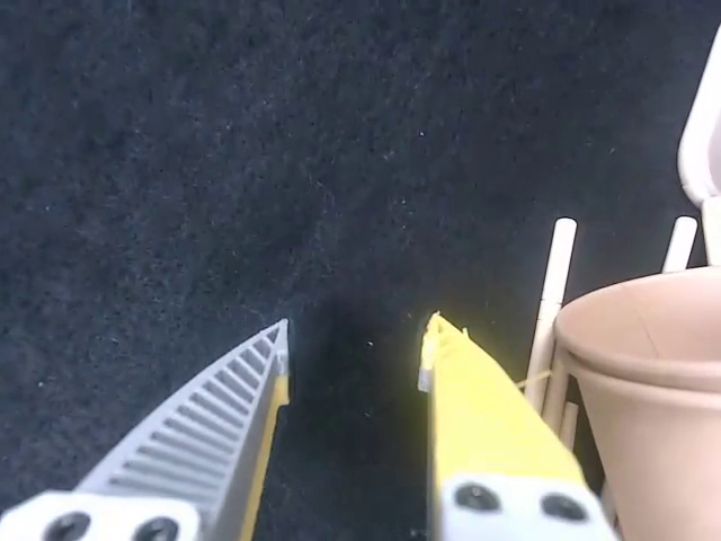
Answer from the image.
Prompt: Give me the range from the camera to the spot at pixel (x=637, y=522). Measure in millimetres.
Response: About 121 millimetres.

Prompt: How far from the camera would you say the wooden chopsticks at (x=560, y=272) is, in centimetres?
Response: About 15 centimetres.

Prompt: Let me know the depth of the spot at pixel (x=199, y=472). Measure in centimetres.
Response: About 8 centimetres.

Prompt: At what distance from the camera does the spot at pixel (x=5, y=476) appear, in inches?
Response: About 6 inches.

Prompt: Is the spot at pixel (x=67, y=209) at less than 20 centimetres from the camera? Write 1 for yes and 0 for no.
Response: 1

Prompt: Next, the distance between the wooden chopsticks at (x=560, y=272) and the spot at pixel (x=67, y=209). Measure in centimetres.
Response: About 15 centimetres.

